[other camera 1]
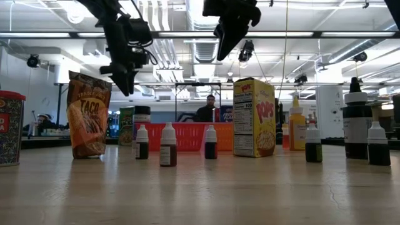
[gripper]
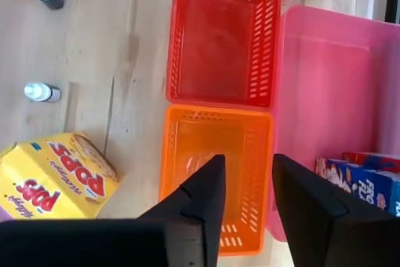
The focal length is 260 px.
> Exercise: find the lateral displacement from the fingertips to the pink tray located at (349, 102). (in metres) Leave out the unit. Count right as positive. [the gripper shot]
+0.158
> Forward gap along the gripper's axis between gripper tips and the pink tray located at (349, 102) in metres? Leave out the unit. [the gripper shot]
0.256
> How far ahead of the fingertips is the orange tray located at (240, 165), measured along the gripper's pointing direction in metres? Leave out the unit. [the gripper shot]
0.191
